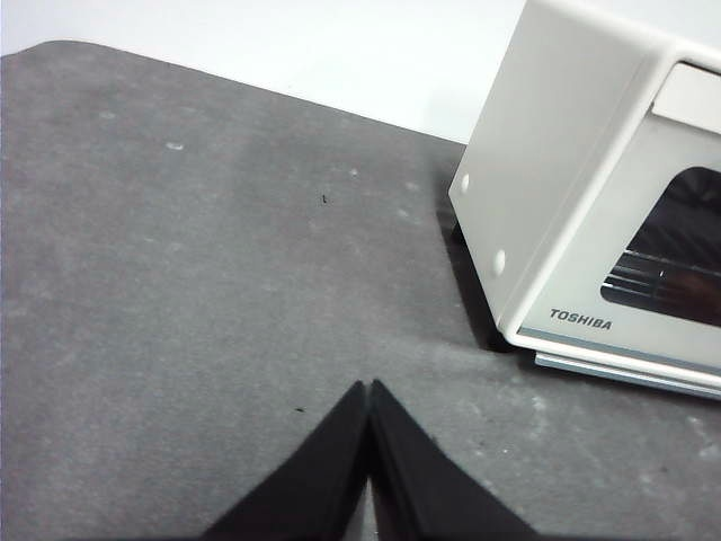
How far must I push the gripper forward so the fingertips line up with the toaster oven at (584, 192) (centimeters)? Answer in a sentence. Counting only the direction the gripper points, the toaster oven at (584, 192) is ahead of the jaw tips by 15.5 centimeters.
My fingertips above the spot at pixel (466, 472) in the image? Yes.
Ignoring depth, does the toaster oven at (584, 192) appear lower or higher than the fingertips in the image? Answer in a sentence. The toaster oven at (584, 192) is higher in the image.
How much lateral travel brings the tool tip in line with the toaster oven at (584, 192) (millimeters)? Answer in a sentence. For the fingers to line up with the toaster oven at (584, 192), the hand should shift 109 millimeters right.
